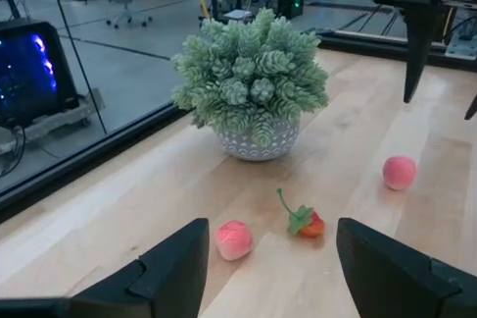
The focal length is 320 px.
If something struck the pink-red ball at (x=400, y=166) on its left as seen in the photo, would the pink-red ball move toward the edge or the middle of the frame? -> the edge
If every pixel's x is replaced by the image width minus x, which side of the pink-red ball does the spiky green ball plant land on, left or right? -> right
